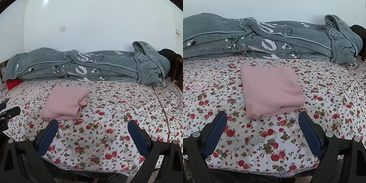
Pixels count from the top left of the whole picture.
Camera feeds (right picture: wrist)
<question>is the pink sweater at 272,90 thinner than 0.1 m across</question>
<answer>no</answer>
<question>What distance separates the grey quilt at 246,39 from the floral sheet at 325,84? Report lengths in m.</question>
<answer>The distance from the grey quilt at 246,39 to the floral sheet at 325,84 is 0.508 m.</answer>
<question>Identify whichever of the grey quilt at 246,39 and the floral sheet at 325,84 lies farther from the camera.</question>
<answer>When the grey quilt at 246,39 and the floral sheet at 325,84 are compared by camera distance, the farther is the grey quilt.</answer>
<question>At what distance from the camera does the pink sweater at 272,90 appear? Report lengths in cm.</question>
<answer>The estimated depth of the pink sweater at 272,90 from the camera is 33.7 cm.</answer>
